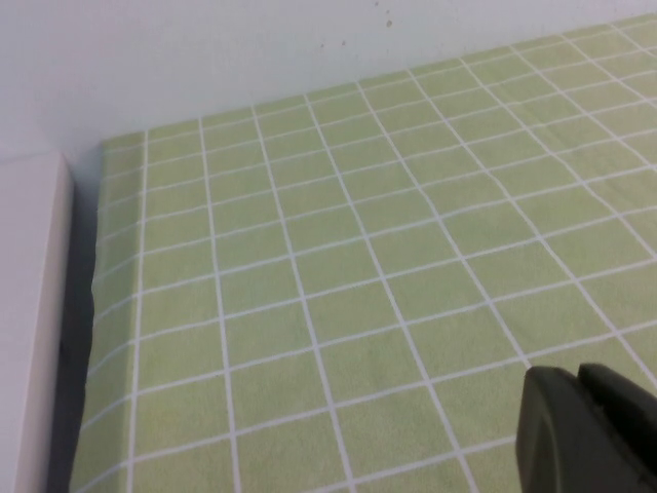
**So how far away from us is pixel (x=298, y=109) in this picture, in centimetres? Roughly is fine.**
58 cm.

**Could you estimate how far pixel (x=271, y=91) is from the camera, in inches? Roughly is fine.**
24 in.

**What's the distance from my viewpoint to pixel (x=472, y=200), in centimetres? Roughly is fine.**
43 cm.

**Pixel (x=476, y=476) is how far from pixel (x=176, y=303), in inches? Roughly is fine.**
8 in.

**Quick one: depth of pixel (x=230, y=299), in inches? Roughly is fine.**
15 in.

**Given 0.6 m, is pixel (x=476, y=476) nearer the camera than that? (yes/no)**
Yes.

